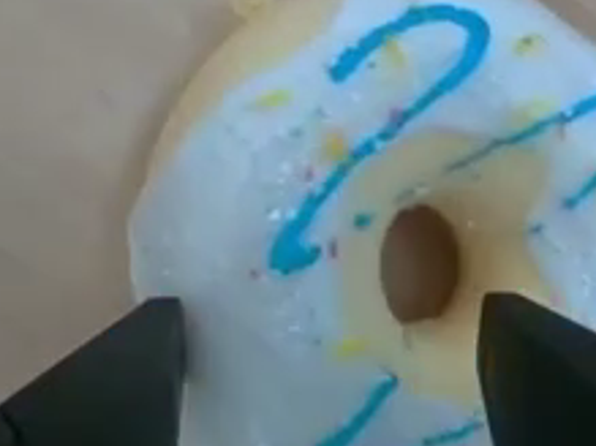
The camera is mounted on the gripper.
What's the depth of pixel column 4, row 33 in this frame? About 0.129 m.
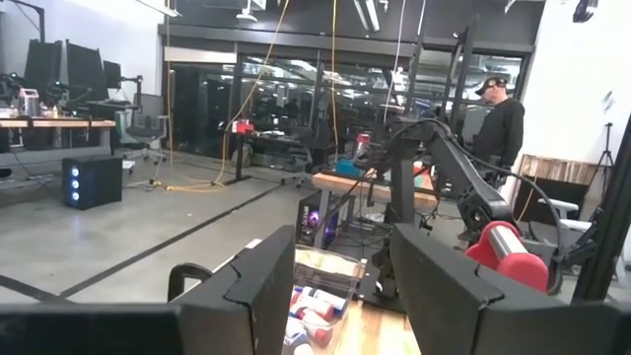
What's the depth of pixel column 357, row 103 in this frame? About 4.769 m.
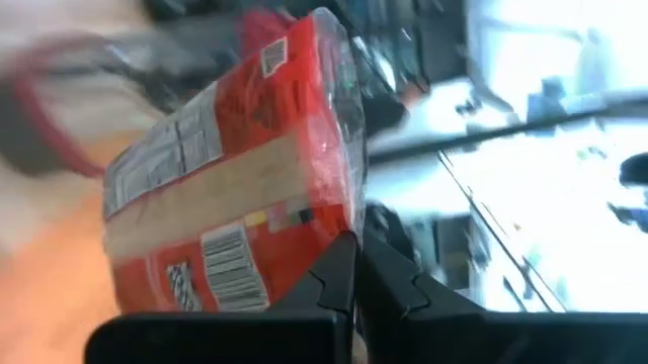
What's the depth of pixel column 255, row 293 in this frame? About 0.124 m.
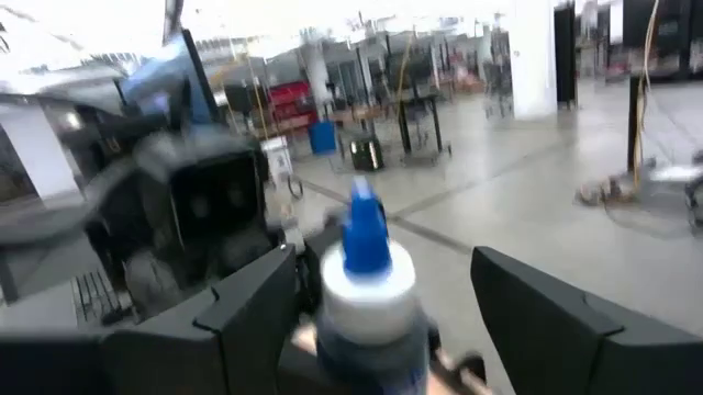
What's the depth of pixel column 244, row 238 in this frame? About 0.183 m.
